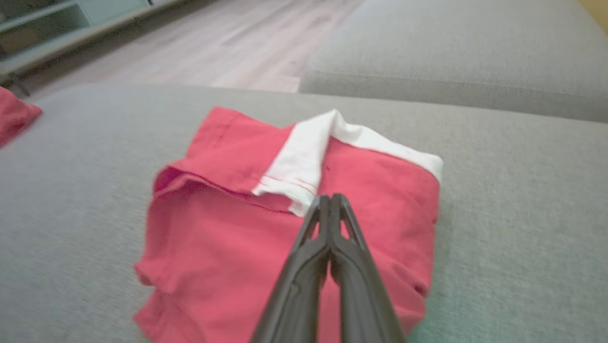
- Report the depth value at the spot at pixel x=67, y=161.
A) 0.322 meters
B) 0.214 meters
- A
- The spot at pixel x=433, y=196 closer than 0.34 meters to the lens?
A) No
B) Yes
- B
